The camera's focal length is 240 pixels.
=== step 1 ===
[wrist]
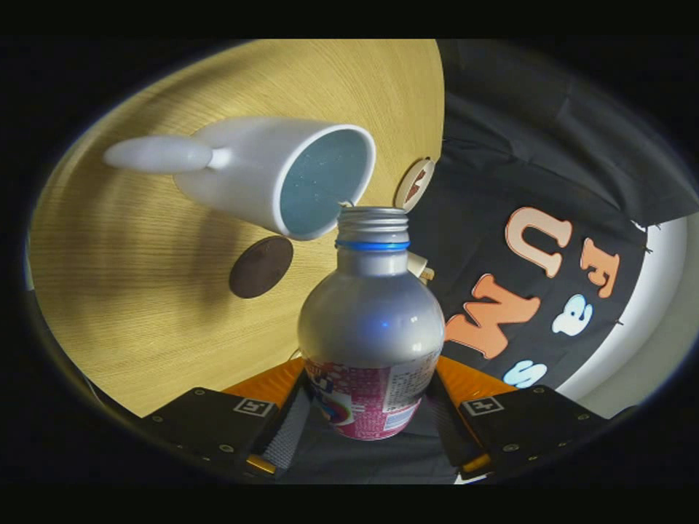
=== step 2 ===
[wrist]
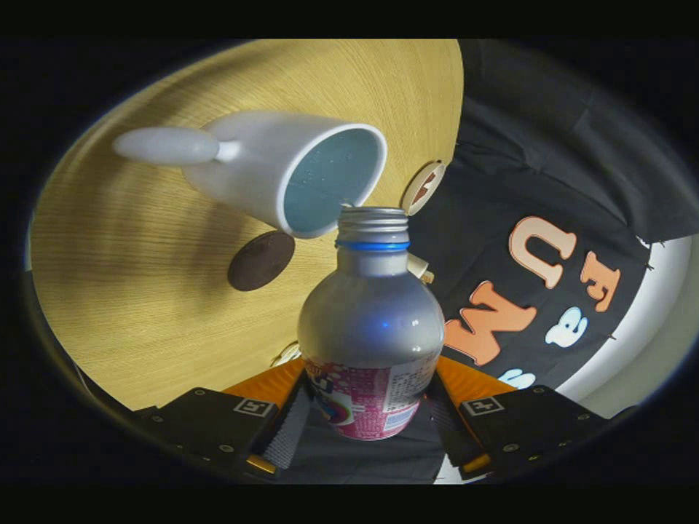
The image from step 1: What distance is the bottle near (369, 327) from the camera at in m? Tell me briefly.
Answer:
The bottle near (369, 327) has a depth from the camera of 0.086 m.
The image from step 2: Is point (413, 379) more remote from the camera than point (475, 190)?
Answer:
No
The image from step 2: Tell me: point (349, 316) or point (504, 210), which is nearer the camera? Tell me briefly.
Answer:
Between point (349, 316) and point (504, 210), the one that comes first in depth is point (349, 316).
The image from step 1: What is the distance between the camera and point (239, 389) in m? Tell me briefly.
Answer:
Point (239, 389) is at a depth of 0.091 m.
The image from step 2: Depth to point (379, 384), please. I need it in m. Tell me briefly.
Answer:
The estimated depth of point (379, 384) from the camera is 0.086 m.
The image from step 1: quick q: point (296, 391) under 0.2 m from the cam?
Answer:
Yes
